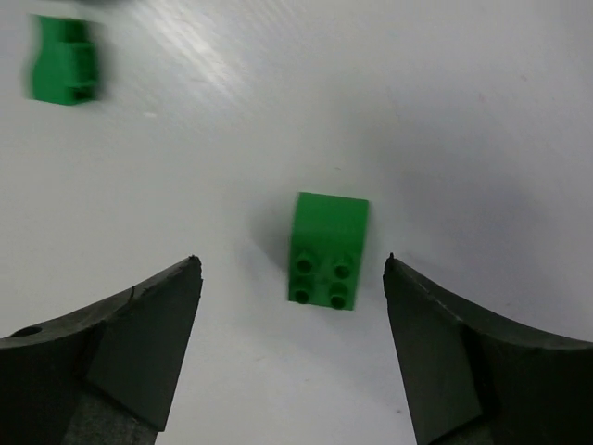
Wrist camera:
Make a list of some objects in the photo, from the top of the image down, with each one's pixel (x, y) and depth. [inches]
- green toy block: [64, 70]; 5.5 in
- green toy block: [327, 243]; 6.0 in

